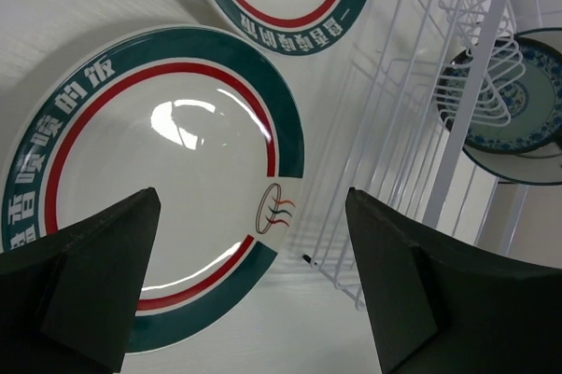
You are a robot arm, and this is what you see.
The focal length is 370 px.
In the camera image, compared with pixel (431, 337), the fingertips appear higher.
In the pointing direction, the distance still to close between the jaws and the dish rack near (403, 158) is 0.204 m.
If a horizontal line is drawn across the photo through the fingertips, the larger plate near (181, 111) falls above it.
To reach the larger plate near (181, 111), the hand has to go left.
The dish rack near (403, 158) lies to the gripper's right.
